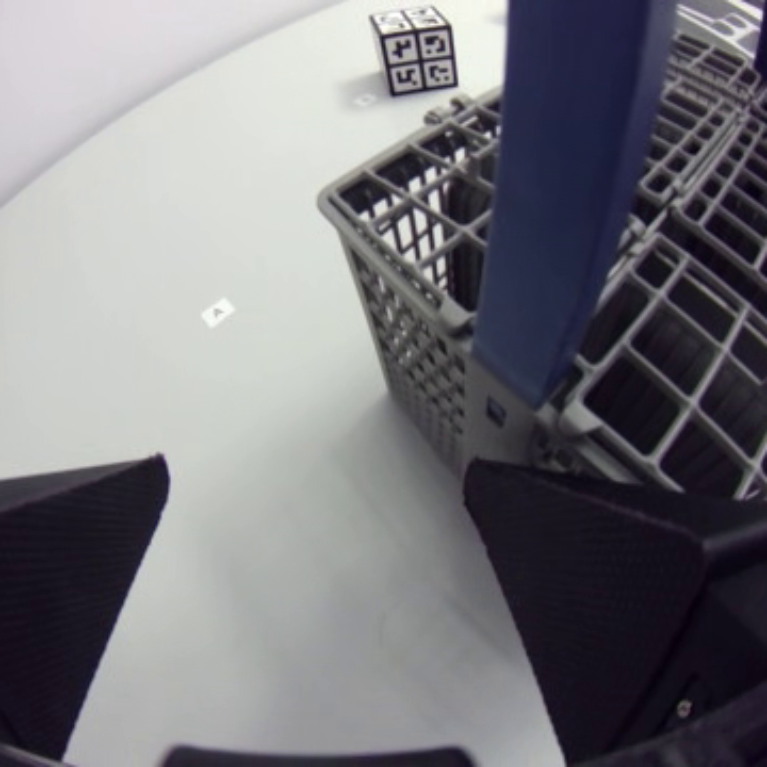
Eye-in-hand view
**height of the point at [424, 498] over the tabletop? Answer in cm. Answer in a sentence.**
It's 0.0 cm up.

